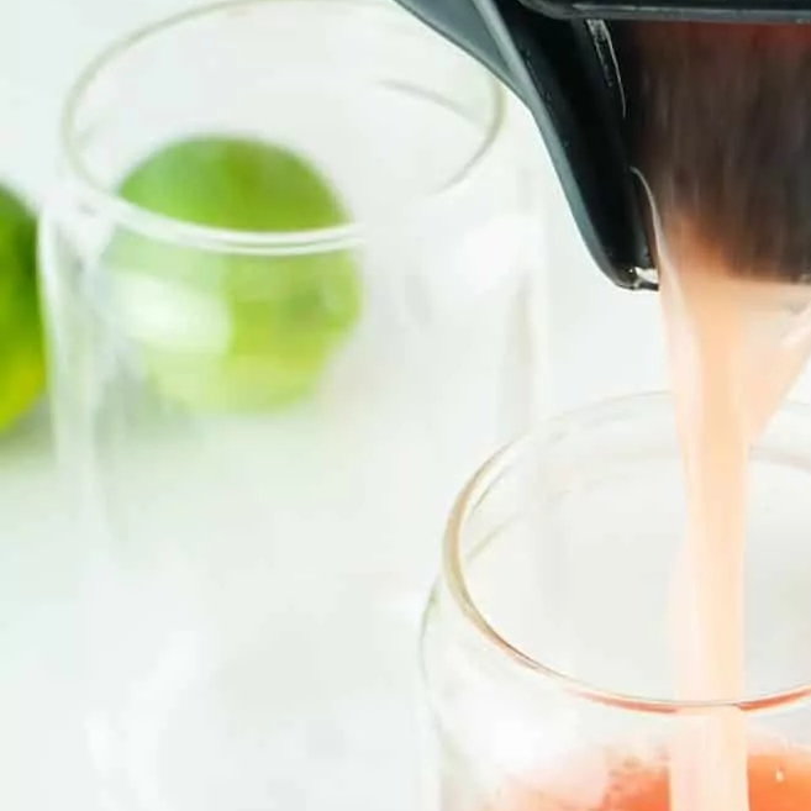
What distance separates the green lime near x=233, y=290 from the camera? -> The depth of the green lime near x=233, y=290 is 634 millimetres.
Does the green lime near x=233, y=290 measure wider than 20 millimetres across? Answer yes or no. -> Yes
